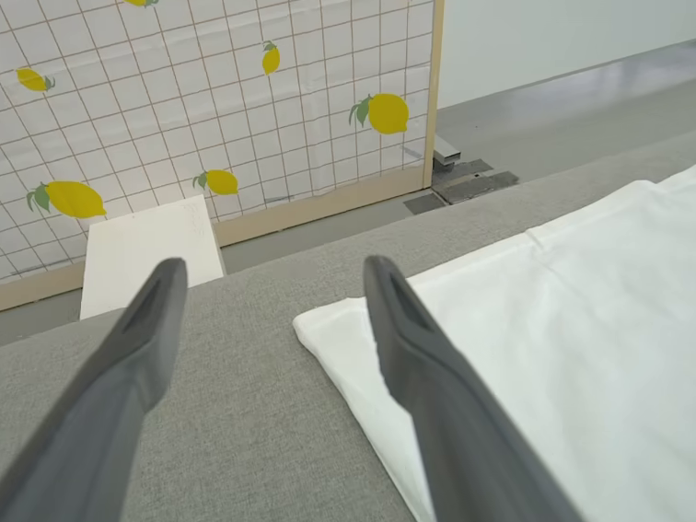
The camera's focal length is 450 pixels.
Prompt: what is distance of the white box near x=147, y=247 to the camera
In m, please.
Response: ~0.686 m

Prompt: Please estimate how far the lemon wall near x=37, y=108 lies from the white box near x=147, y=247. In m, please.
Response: ~0.268 m

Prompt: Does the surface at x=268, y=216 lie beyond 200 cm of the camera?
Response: no

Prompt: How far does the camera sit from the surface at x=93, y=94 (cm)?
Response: ~60.3 cm

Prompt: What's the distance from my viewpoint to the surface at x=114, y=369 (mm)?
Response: ~71 mm

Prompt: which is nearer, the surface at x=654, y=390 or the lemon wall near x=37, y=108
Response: the surface at x=654, y=390

